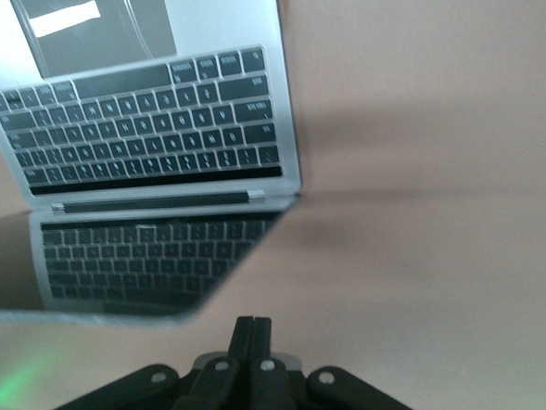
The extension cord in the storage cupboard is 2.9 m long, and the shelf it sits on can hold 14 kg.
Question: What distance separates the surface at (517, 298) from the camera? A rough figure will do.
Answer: 31 centimeters

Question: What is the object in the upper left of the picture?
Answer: An open laptop

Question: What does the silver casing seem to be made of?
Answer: Metal

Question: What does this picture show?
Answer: An open silver laptop with black keys rests on a plain beige surface, its keys reflected in its glossy screen, with a black gripper at the bottom edge.

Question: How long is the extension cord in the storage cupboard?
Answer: 2.9 m

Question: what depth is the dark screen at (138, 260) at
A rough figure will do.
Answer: 19 centimeters

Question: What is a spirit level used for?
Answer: It is used to check whether a surface is level or upright.

